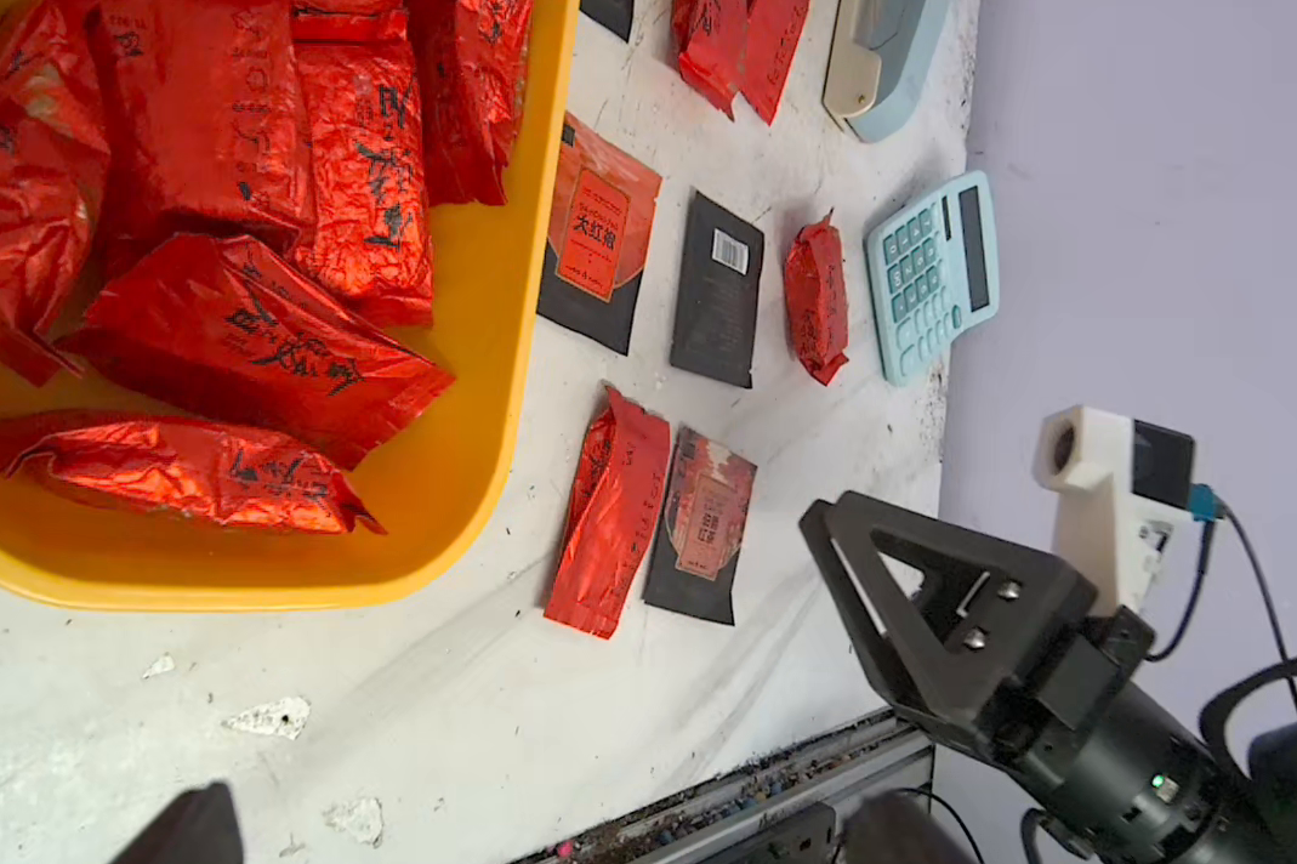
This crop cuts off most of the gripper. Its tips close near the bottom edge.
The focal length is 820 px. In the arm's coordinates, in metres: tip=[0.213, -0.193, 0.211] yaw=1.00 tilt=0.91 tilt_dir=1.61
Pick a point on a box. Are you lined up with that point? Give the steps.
Box: at (229, 585)
Going straight down, the gripper lands at: (136, 620)
Gap right in the picture ≈ 0.023 m
Gap up in the picture ≈ 0.004 m
Picture right, in the arm's axes = (cos(yaw), sin(yaw)) = (cos(1.00), sin(1.00)) = (0.540, 0.841)
Picture up, in the arm's axes = (-sin(yaw), cos(yaw)) = (-0.841, 0.540)
Move = gap right × picture right + gap up × picture up = 0.023 × (0.540, 0.841) + 0.004 × (-0.841, 0.540) = (0.009, 0.022) m
New position = tip + move = (0.213, -0.193) + (0.009, 0.022) = (0.222, -0.171) m
Distance to move = √(0.009² + 0.022²) = 0.024 m
Lined up (within 0.02 m)? 0.024 ≥ 0.02, so no
